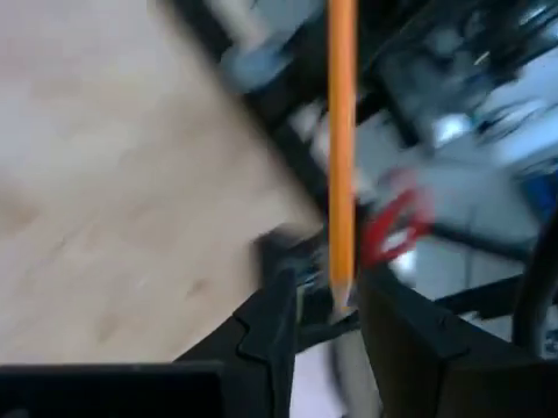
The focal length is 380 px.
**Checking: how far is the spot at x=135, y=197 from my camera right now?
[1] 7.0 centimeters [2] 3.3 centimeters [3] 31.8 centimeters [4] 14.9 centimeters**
3

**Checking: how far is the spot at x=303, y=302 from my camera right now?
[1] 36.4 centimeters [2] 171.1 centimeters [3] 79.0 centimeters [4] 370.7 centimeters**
1

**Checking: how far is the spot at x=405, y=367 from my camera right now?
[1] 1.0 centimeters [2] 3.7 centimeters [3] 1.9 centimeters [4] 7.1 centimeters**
4

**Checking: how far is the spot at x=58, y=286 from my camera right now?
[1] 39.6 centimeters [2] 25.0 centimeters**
2

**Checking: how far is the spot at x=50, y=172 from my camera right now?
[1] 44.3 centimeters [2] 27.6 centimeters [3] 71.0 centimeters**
2

